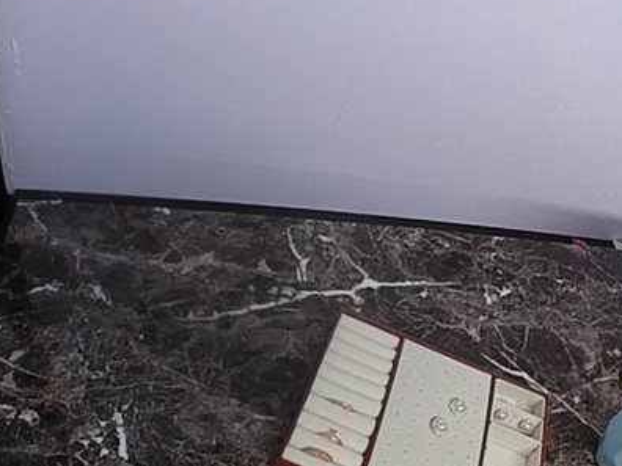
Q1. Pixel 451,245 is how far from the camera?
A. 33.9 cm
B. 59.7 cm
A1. B

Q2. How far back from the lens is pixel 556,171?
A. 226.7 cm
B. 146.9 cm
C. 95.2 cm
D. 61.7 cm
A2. D

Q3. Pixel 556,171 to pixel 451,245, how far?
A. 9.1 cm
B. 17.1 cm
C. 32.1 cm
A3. B

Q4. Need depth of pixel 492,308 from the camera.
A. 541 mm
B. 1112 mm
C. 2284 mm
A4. A

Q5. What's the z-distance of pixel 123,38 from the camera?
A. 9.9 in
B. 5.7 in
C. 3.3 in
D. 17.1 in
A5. D

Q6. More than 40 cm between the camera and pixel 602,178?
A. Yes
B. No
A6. A

